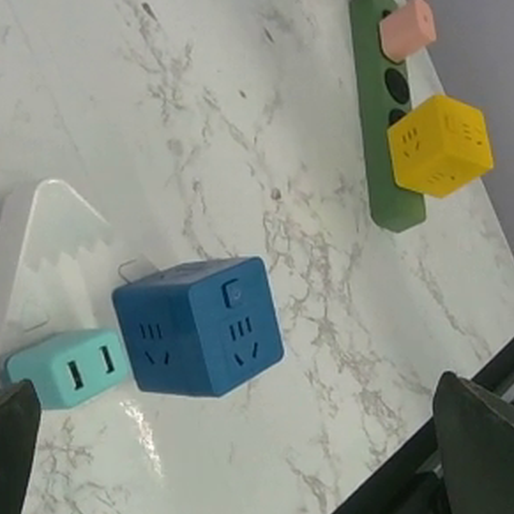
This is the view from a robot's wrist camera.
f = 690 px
> distance camera the yellow cube at (x=444, y=145)
In centimetres, please. Just the number.
56.5
> How broad is the pink plug in centimetres? Just the number.
5.1
> Not the pixel distance, the real one: how far is the blue cube at (x=196, y=325) from the yellow cube at (x=444, y=145) in centimetres? Just the number.
33.2
> Is the green power strip farther from the camera than the blue cube at (x=196, y=325), or is it the other way around?
green power strip
